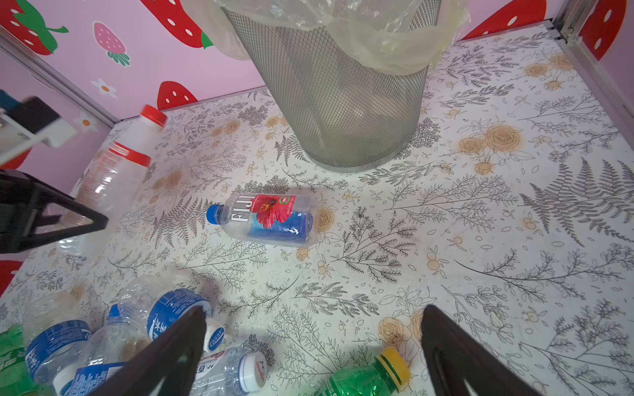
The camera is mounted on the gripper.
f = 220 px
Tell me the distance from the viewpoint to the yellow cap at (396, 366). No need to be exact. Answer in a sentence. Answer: It's roughly 22 cm from the lens.
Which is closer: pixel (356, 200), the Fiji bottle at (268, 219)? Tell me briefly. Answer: The Fiji bottle at (268, 219), by the look of it.
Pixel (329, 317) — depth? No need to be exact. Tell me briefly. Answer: 28 cm or so.
